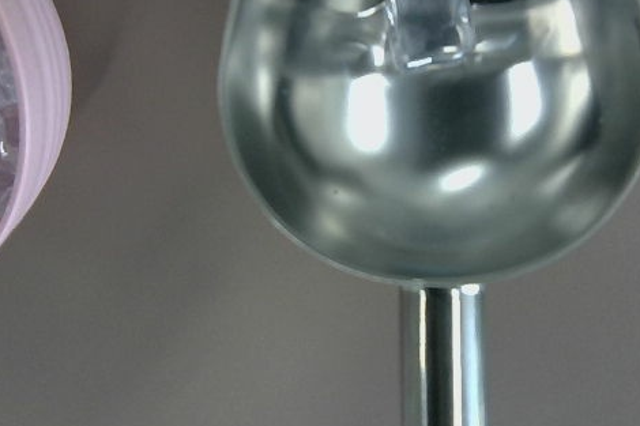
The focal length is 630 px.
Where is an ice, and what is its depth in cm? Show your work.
Location: (428, 6)
Edge pixels: (388, 23), (468, 15)
Apparent span = √((468 − 388)² + (23 − 15)²) = 80 px
True span ≈ 2.0 cm
Distance = focal length × true span / apparent span = 630 × 2.0 / 80 = 15.8 cm
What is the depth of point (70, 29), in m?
0.32
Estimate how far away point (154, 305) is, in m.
0.36
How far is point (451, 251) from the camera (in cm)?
13.4
